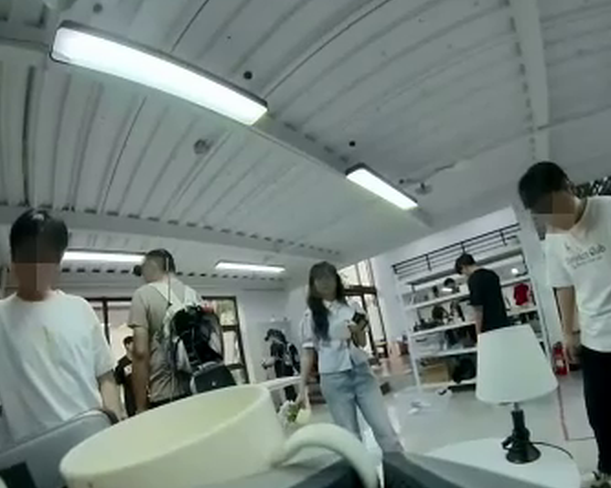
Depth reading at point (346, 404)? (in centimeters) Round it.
150 centimetres
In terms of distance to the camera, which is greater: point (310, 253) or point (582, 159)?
point (310, 253)
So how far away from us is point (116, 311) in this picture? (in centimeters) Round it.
441 centimetres
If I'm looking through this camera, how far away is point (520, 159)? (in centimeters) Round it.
290 centimetres
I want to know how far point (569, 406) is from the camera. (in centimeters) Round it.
148 centimetres
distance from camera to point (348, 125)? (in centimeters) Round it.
245 centimetres
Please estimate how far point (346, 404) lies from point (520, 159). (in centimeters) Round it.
354 centimetres
